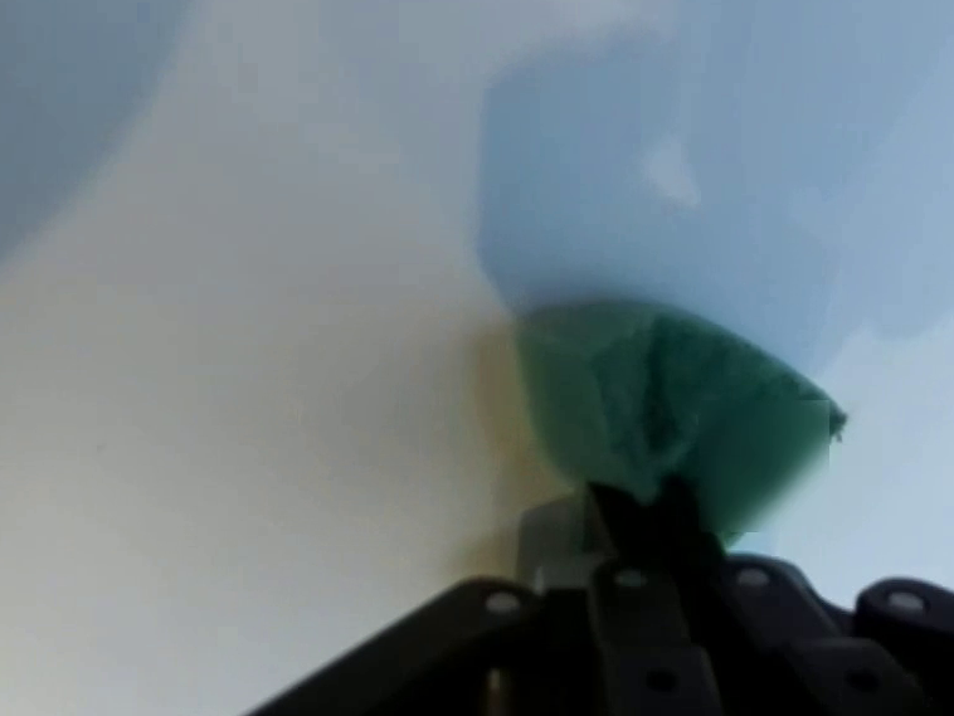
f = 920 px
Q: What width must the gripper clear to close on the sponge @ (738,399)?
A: The sponge @ (738,399): about 3.2 cm.
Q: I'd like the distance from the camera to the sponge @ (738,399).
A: Estimated at 15.8 cm.
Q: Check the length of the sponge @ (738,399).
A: Probably 5.6 cm.
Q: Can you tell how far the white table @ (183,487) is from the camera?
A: Approximately 16.4 cm.
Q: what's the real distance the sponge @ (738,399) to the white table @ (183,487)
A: About 9.8 cm apart.
